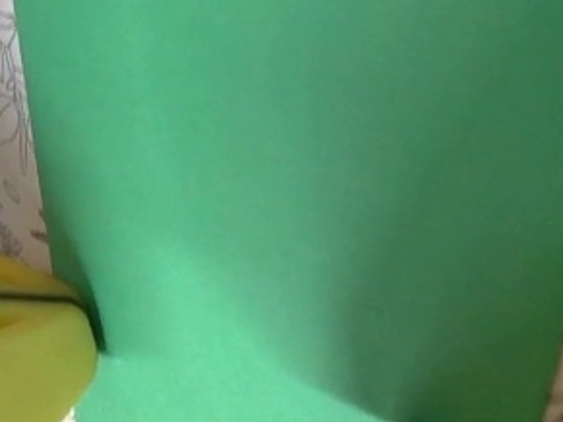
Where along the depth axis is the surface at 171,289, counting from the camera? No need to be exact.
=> That's 12 centimeters.
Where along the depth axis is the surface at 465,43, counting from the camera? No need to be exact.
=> That's 7 centimeters.
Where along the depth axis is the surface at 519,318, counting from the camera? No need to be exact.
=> That's 7 centimeters.
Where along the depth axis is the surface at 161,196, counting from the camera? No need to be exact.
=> That's 11 centimeters.
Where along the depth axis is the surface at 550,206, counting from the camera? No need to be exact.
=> That's 7 centimeters.
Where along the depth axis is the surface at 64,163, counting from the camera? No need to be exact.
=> That's 13 centimeters.
